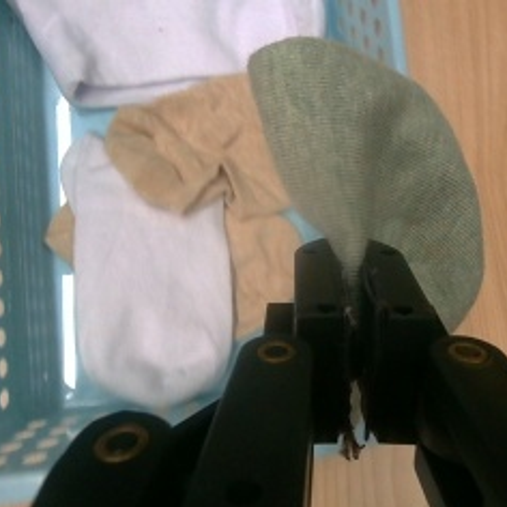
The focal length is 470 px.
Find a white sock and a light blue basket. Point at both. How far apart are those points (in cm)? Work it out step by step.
White sock: pixel (151, 252), depth: about 24.5 cm
Light blue basket: pixel (3, 400), depth: about 22.6 cm
Gap in the image plane: about 9.9 cm
Depth gap = 24.5 - 22.6 = 1.9 cm
Straight-line distance = sqrt(gap in the image plane^2 + depth gap^2) = sqrt(9.9^2 + 1.9^2) = 10.1 cm
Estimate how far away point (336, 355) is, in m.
0.08
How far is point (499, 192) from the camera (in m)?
0.31
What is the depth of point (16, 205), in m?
0.25
